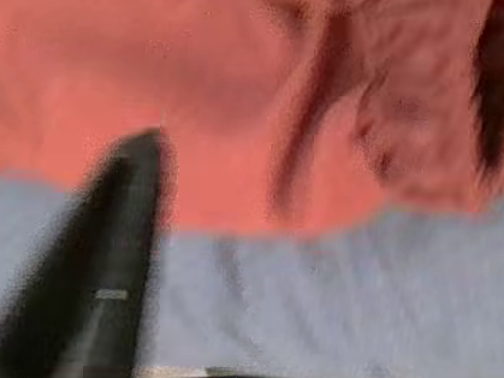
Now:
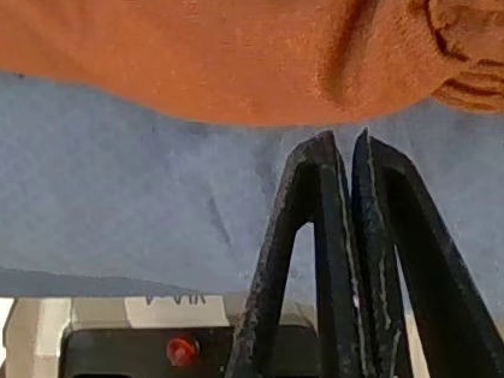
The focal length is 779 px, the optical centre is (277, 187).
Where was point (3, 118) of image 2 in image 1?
out of view
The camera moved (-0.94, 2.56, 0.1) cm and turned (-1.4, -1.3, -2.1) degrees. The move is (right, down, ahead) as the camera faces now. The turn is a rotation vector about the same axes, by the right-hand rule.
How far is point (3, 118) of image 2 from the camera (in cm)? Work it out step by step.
Same point in image 1: out of view, so can't triangulate
Depth by eye: about 33.4 cm
